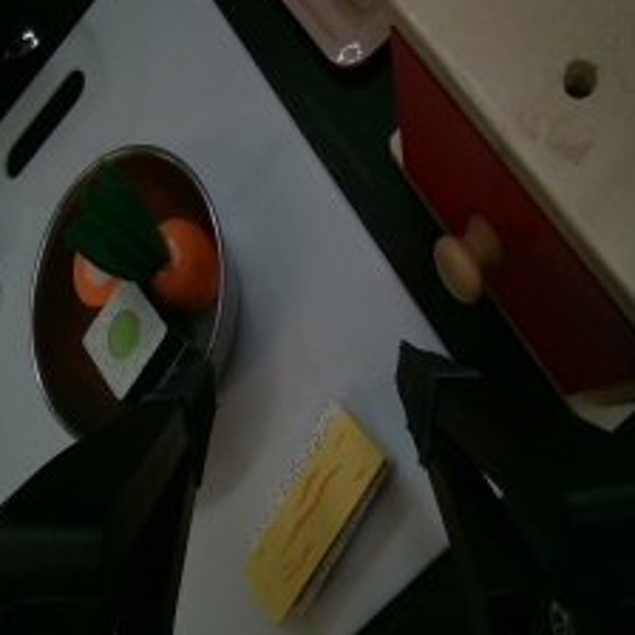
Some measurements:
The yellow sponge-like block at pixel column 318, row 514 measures 0.033 m across.
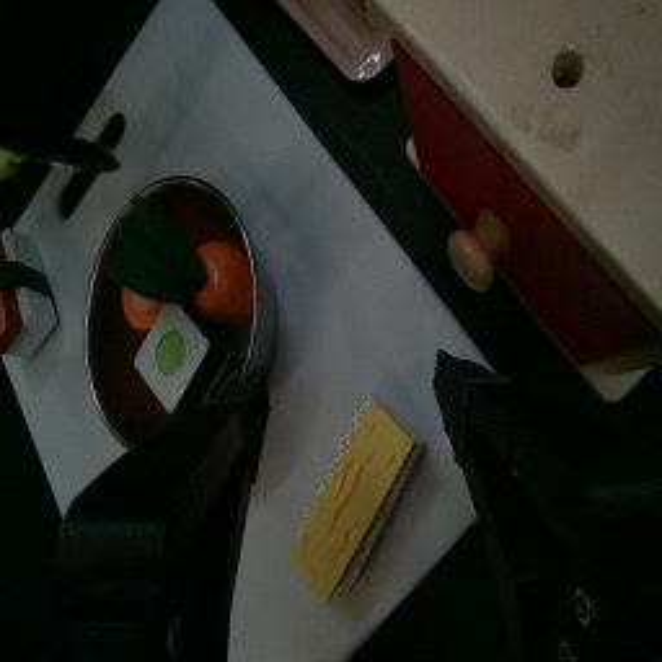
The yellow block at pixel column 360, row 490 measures 0.033 m across.
